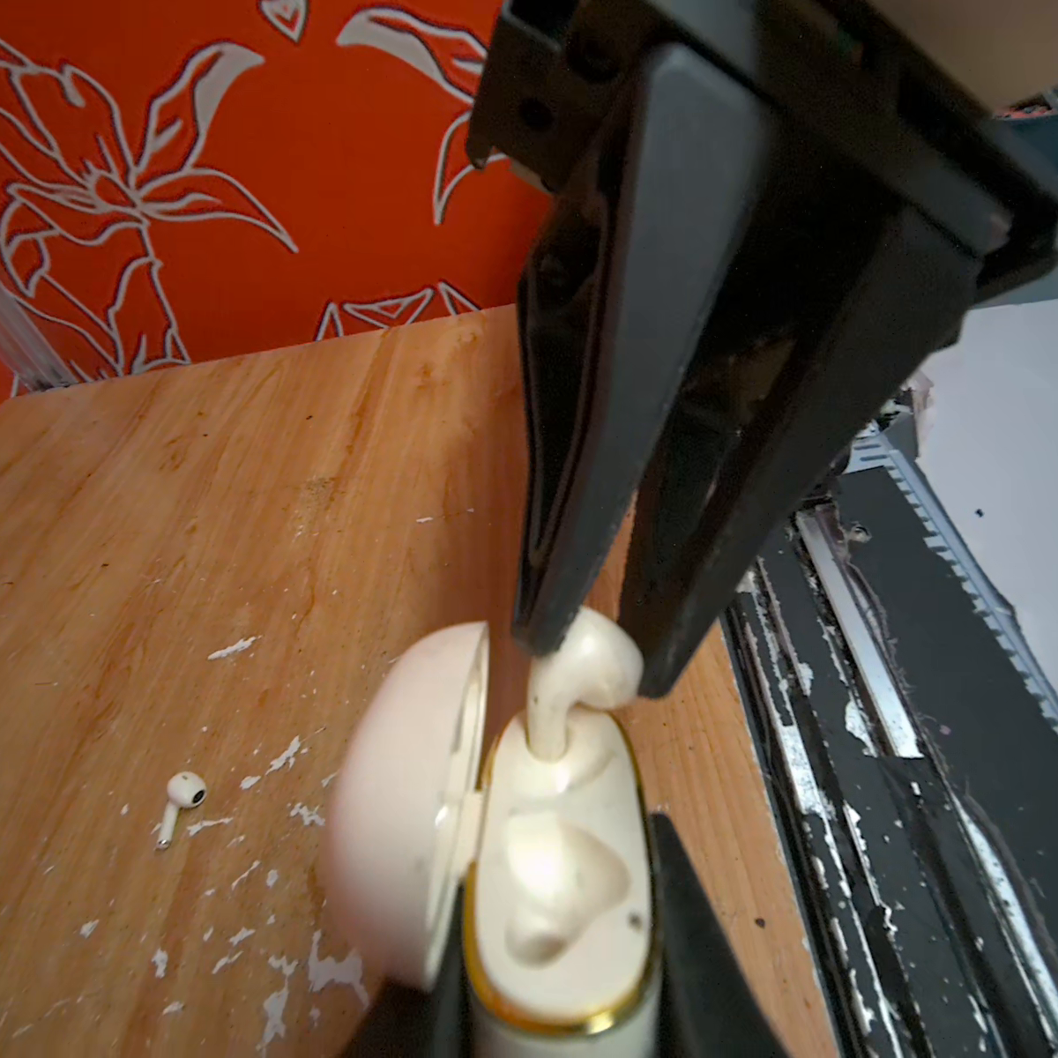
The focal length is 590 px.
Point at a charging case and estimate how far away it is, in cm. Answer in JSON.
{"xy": [412, 857], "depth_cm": 6.6}
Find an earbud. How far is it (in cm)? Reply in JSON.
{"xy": [188, 787], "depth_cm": 30.3}
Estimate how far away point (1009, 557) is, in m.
0.32
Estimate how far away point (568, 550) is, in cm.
9.3
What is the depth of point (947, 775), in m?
0.25
